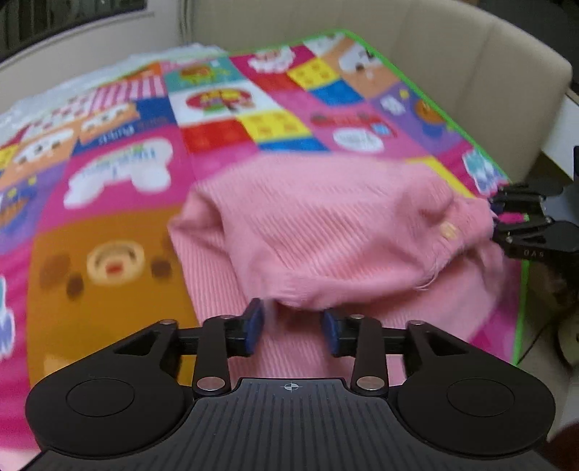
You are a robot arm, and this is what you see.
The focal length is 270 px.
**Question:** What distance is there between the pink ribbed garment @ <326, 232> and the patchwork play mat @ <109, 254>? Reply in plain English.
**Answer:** Somewhere around 17.7cm.

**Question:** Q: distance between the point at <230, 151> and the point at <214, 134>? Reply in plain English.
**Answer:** Somewhere around 5.3cm.

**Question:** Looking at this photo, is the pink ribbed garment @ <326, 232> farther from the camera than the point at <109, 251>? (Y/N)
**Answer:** N

